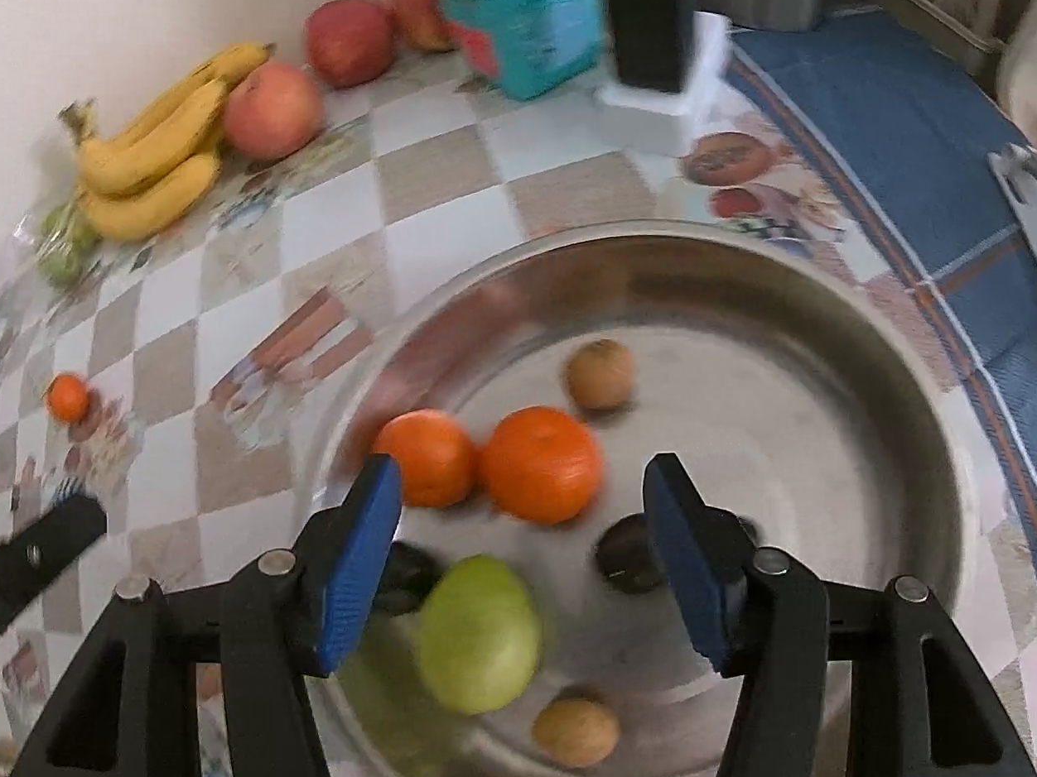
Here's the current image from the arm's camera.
**Question:** In photo terms, if a rope tied to the steel basin near [785, 394] is pulled rightwards, does the steel basin near [785, 394] move toward the centre or away from the centre?
**Answer:** Away from the centre

**Question:** If the photo were mistakenly rotated 180 degrees and then flipped left-to-right, which side of centre would the steel basin near [785, 394] be on, right or left?
**Answer:** Right

